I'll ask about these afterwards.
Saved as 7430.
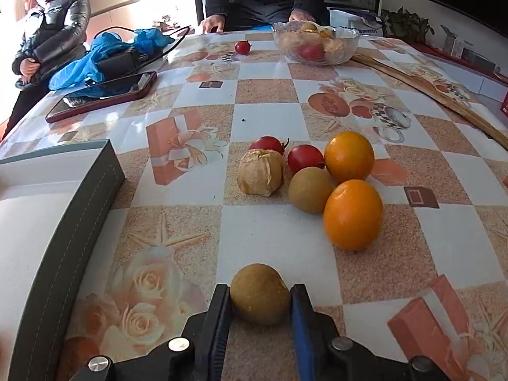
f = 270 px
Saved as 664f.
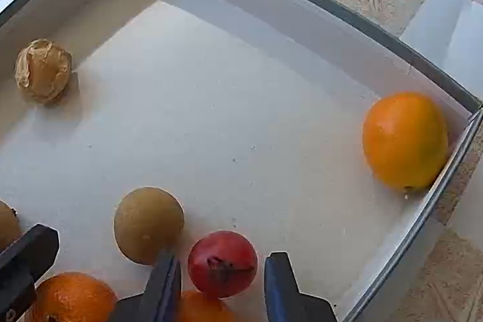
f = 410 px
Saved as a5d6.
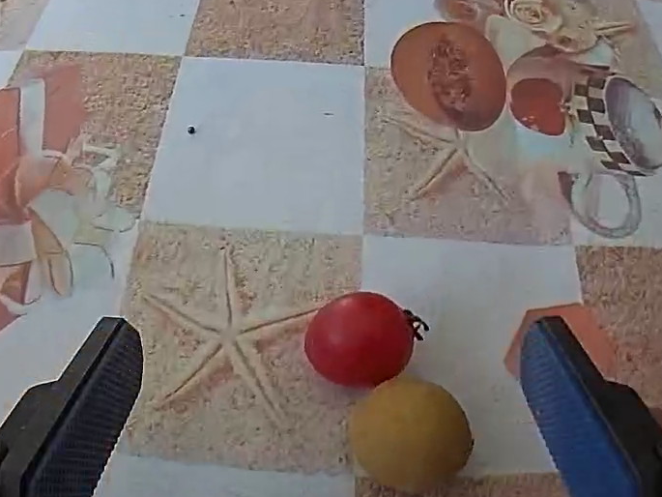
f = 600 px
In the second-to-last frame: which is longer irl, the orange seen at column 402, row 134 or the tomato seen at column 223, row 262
the orange
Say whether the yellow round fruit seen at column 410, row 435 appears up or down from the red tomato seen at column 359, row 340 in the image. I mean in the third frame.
down
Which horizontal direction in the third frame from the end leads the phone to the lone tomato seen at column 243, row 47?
right
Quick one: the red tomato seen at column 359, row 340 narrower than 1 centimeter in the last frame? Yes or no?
no
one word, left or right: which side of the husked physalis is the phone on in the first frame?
left
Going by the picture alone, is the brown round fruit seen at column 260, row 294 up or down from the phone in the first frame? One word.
down
